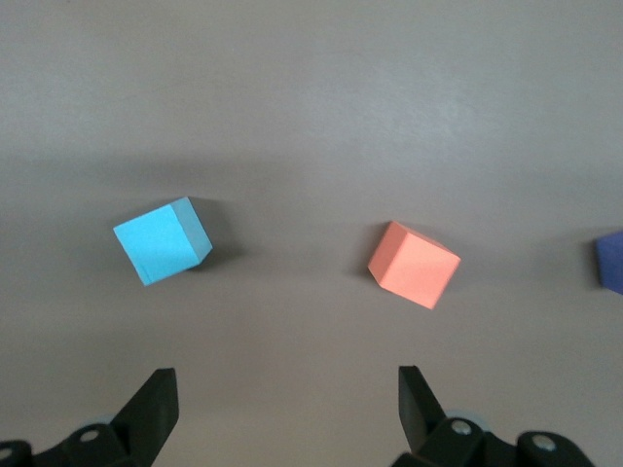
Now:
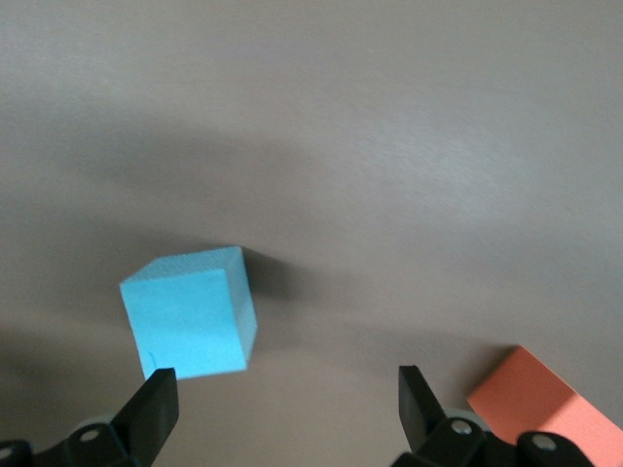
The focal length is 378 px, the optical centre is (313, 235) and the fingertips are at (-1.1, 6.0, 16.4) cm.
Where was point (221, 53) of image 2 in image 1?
[140, 76]
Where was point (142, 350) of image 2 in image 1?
[136, 265]
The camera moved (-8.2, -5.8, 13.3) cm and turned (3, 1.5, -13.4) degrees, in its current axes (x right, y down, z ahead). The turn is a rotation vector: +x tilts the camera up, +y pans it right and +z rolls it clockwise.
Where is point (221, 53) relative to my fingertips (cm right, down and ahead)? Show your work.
In image 1: (140, 76)
Lens distortion: small
Without the rotation = (140, 76) rotated by (-3, -1.5, 13.4) degrees = (171, 61)
Shift in x = 171 - 221 = -50 px
Pixels from centre = 171 - 313 = -142 px
Depth = (focal length · move right - pixels from centre · move ahead) / shift = (378 · (-8.2) - (-142) · 13.3) / (-50) = (-3099.6 - (-1888.6)) / (-50) = -1211 / (-50) = 24.2 cm
Right of the camera = (x - centre x) · depth / focal length = (221 - 313) · 24.2 / 378 = -5.9 cm
Down from the camera = (y - centre y) · depth / focal length = (53 - 235) · 24.2 / 378 = -11.7 cm
Offset = (right, down, depth) - fingertips = (-5.9, -11.7, 24.2) - (-1.1, 6.0, 16.4) = (-4.8, -17.7, 7.8) cm
Between the fingers? no
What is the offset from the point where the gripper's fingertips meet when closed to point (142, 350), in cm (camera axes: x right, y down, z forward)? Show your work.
In image 1: (136, 265)
Lens distortion: small
Without the rotation = (136, 265) rotated by (-3, -1.5, 13.4) degrees = (119, 242)
Shift in y = 242 - 350 = -108 px
Pixels from centre = 242 - 235 = 7 px
Depth = (focal length · move down - pixels from centre · move ahead) / shift = (378 · (-5.8) - 7 · 13.3) / (-108) = (-2192.4 - 93.1) / (-108) = -2285.5 / (-108) = 21.2 cm
Right of the camera ≈ -9.7 cm
Down from the camera ≈ 6.5 cm
Offset = (right, down, depth) - fingertips = (-9.7, 6.5, 21.2) - (-1.1, 6.0, 16.4) = (-8.6, 0.5, 4.8) cm
Between the fingers? no
